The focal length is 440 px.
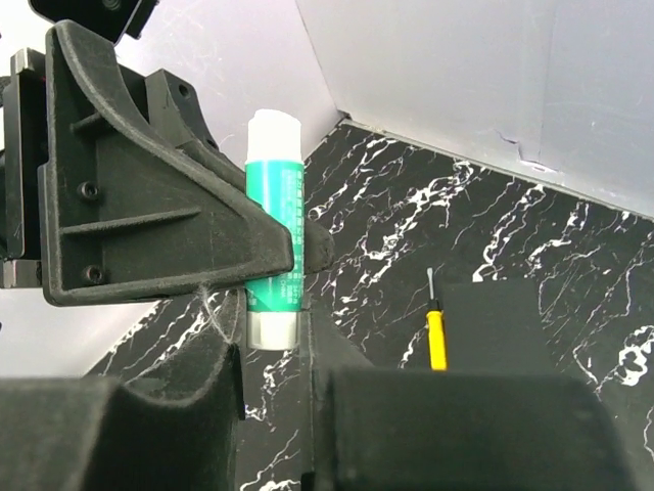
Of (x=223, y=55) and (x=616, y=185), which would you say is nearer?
(x=616, y=185)

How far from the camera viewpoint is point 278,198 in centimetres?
13.7

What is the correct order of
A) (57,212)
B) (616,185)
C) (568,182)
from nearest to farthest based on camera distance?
(57,212) < (616,185) < (568,182)

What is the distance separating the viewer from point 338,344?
0.097 metres

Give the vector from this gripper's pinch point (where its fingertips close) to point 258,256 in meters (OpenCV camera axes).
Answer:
(-0.004, -0.016, -0.019)

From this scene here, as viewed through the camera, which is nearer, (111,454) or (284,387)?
(111,454)

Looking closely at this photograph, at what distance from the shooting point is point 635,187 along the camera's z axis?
1.795ft

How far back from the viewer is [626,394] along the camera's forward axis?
0.435m

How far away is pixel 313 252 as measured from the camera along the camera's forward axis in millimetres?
150

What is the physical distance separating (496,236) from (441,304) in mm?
126

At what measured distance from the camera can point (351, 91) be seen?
808 millimetres

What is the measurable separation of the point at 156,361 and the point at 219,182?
57.7 centimetres

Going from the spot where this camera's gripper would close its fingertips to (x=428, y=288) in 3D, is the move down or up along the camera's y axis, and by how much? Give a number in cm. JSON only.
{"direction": "down", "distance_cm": 3.6}

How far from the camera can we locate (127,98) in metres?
0.158

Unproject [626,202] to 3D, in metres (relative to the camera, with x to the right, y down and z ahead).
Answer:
(0.367, -0.053, 0.561)

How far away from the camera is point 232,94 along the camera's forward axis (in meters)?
0.710

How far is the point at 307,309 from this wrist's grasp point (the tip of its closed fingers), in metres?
0.026

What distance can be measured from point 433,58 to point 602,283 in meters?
0.362

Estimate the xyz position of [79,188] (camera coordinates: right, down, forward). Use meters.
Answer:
(-0.086, -0.020, 0.148)

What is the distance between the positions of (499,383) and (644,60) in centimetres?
54.4

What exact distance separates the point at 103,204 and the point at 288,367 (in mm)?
445

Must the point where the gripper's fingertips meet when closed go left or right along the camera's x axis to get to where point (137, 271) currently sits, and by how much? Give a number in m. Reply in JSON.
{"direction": "left", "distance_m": 0.047}

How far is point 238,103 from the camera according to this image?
0.725 m

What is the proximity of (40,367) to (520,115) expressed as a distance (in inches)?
31.20

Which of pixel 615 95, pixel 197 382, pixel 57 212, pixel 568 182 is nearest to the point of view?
pixel 197 382

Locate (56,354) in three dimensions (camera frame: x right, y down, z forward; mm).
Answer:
(-430, 173, 674)
